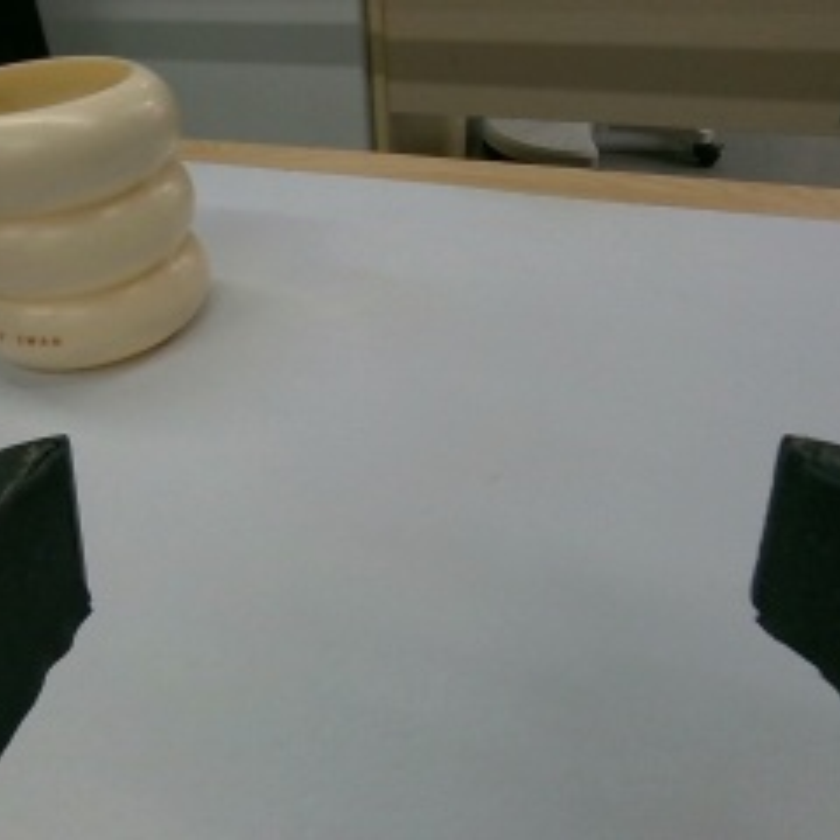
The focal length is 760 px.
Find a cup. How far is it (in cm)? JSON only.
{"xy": [33, 145], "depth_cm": 24.7}
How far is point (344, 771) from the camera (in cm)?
16.9
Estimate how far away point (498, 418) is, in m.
0.261
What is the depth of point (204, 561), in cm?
22.1
